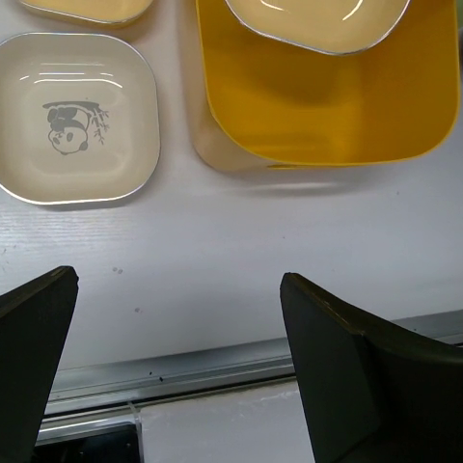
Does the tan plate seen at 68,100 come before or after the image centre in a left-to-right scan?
before

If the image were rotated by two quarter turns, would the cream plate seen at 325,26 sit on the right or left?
left

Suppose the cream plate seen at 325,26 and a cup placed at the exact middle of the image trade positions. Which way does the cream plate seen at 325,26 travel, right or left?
left

